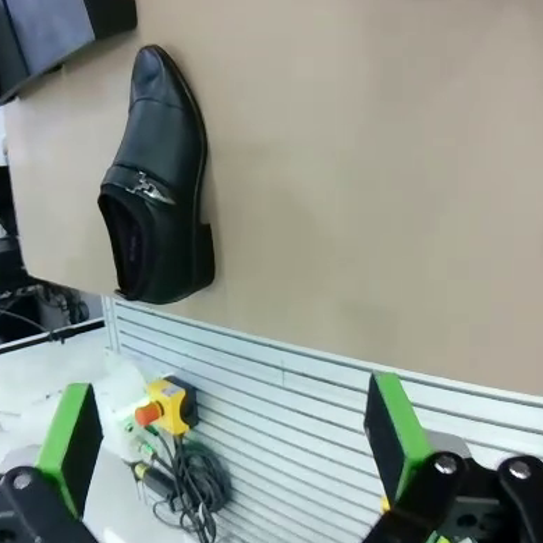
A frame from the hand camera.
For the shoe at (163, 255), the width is 4 in.
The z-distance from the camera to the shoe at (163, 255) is 19 in.
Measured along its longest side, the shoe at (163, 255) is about 11 in.
